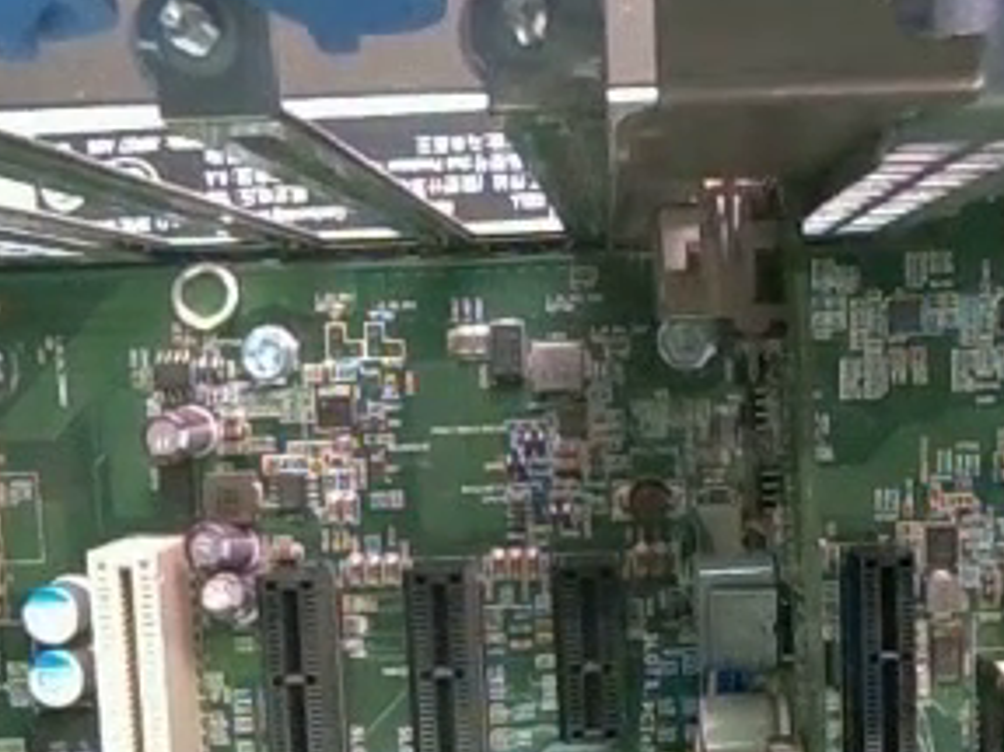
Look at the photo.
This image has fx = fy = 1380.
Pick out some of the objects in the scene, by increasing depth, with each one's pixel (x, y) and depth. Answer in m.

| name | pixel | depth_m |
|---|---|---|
| blue silver capacitor | [57, 613] | 0.189 |
| black memory slot | [589, 603] | 0.195 |

